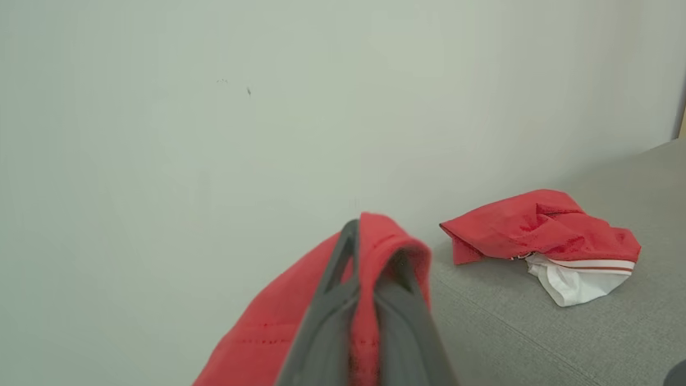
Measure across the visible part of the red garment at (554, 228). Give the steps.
Actual size ≈ 24.8 cm
Opposite edges: (441, 225), (629, 231)
Size in pixels = √((629 - 441)² + (231 - 225)²) = 188 px
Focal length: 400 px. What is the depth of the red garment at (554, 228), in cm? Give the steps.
Depth = focal length · actual size / size in pixels = 400 · 24.8 / 188 = 52.8 cm
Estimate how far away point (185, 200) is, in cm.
51.9
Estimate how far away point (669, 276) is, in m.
0.491
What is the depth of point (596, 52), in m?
0.937
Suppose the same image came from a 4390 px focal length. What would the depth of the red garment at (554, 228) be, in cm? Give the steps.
Depth = focal length · actual size / size in pixels = 4390 · 24.8 / 188 = 579.1 cm
